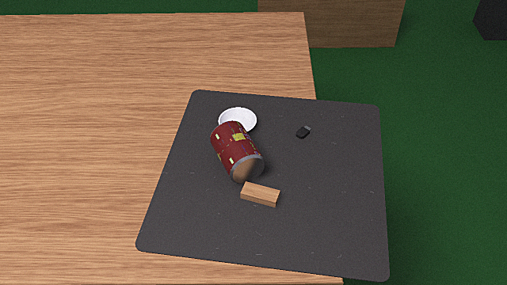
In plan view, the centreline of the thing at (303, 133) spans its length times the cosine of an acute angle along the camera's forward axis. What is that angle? 42°
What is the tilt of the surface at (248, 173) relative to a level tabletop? 90°
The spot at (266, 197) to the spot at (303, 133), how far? 0.190 metres
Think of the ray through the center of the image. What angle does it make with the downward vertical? 44°
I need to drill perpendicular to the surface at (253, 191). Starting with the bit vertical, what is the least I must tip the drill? 0°
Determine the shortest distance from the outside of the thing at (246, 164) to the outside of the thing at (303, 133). 0.108 metres
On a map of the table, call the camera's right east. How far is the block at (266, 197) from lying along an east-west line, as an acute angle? 19°
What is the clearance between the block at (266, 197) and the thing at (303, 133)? 0.155 metres
